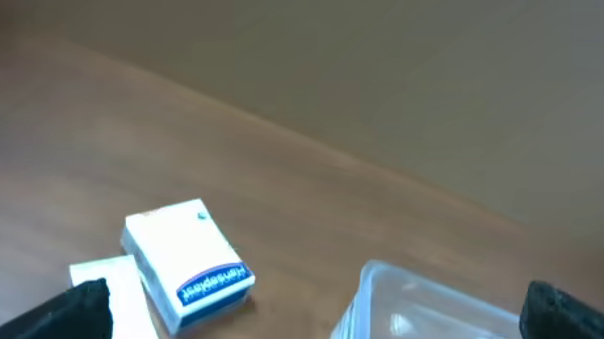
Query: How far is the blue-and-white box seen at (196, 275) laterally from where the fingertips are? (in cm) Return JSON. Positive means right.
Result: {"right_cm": -10.5}
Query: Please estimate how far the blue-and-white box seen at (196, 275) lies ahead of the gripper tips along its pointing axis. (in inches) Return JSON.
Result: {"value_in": 8.2}
